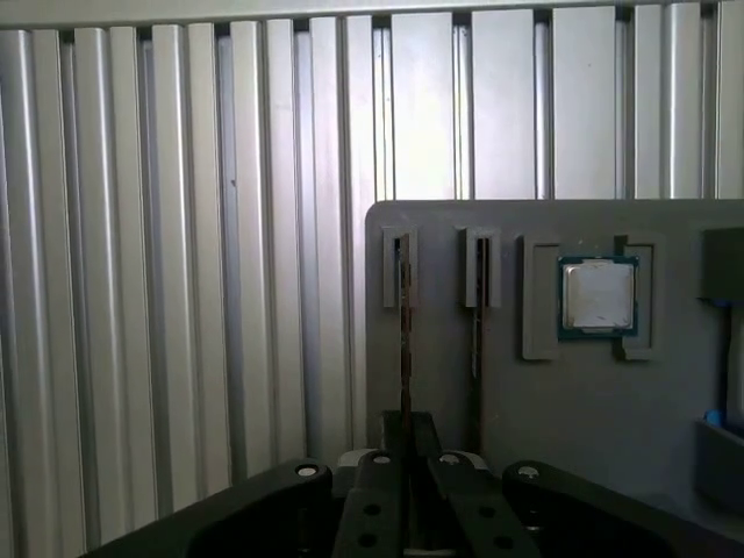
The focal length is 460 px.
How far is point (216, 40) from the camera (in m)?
0.23
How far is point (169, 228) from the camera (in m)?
0.23
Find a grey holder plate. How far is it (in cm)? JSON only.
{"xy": [606, 409], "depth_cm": 22.1}
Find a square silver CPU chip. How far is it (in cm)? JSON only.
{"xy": [598, 285], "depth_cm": 20.6}
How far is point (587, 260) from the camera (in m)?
0.21
